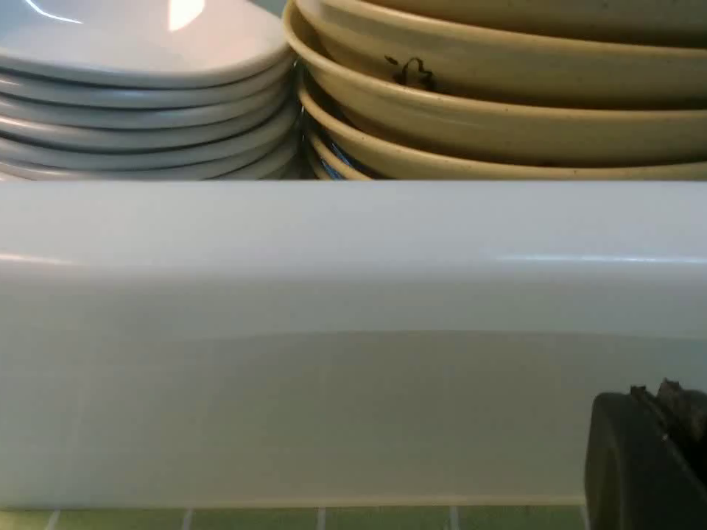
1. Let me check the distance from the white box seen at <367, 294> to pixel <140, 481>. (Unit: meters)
about 0.111 m
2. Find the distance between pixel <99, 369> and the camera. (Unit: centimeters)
about 16.1 cm
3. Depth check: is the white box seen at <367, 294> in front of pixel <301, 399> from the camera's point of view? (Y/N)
Y
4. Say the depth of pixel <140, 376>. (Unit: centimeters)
about 16.3 cm
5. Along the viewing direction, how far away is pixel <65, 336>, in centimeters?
about 15.1 cm
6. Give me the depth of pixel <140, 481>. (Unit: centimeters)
about 20.6 cm
